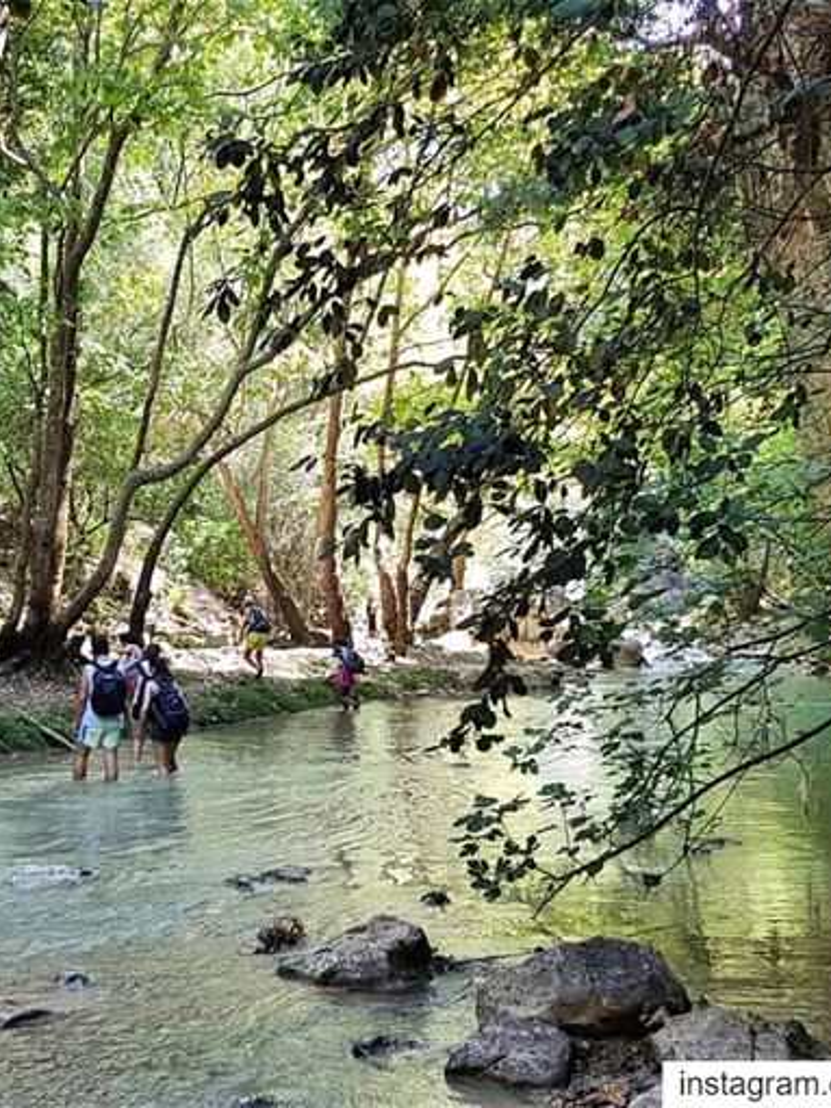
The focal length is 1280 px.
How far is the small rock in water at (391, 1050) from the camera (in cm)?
589.5
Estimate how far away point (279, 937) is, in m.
7.777
